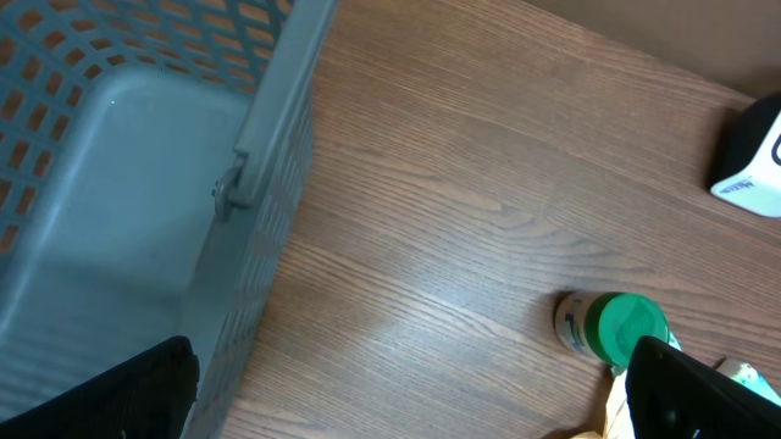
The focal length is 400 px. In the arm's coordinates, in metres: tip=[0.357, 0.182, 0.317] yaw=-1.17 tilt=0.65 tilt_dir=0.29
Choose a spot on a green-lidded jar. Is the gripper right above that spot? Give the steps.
Green-lidded jar: pixel (603, 321)
Where the gripper would land: (363, 310)
Offset right in the image ≈ 0.173 m
Offset up in the image ≈ -0.002 m
Image right, in the arm's axes = (cos(yaw), sin(yaw)) = (cos(-1.17), sin(-1.17)) = (0.390, -0.921)
Image up, in the arm's axes = (-sin(yaw), cos(yaw)) = (0.921, 0.390)
Move = offset right × image right + offset up × image up = 0.173 × (0.390, -0.921) + (-0.002) × (0.921, 0.390) = (0.066, -0.160) m
New position = tip + move = (0.357, 0.182) + (0.066, -0.160) = (0.423, 0.022) m
Distance to move = √(0.066² + (-0.160)²) = 0.173 m
Lined up (within 0.02 m)? 0.173 ≥ 0.02, so no
